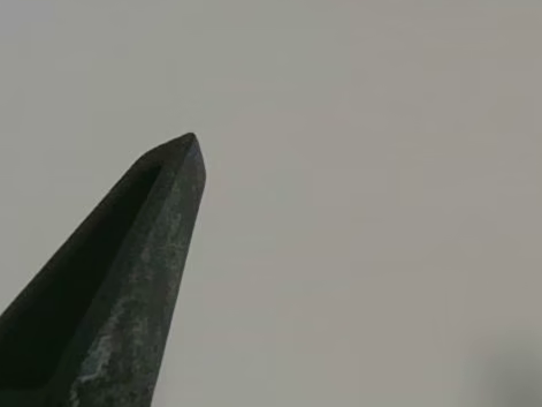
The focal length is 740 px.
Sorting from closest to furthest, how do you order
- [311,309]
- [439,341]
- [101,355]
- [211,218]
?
[101,355], [439,341], [311,309], [211,218]

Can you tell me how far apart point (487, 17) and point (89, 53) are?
0.601 feet

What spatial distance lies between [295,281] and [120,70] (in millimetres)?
157

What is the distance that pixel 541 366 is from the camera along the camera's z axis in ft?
0.622

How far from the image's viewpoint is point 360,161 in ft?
0.868

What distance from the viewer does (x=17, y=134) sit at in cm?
32.8

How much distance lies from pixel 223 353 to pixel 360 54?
14.8 cm

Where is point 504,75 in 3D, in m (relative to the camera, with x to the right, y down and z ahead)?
(0.091, -0.050, 0.278)

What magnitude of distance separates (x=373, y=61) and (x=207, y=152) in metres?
0.078

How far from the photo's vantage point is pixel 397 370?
0.202 m

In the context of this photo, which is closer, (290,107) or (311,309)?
(311,309)

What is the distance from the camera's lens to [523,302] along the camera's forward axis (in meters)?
0.205

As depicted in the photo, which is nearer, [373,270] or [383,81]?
[373,270]

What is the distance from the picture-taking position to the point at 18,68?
367 mm

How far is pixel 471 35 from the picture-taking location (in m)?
0.302

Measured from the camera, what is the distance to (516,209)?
0.230m

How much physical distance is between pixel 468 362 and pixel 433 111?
110 mm

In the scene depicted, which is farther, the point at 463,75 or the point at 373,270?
the point at 463,75

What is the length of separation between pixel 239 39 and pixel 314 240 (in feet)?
0.439

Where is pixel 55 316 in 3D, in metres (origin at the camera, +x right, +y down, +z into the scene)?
(-0.023, 0.013, 0.090)

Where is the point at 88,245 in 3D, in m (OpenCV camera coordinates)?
(-0.022, 0.005, 0.100)

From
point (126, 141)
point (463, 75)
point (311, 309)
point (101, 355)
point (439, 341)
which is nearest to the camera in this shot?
point (101, 355)

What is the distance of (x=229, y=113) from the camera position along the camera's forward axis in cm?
30.4
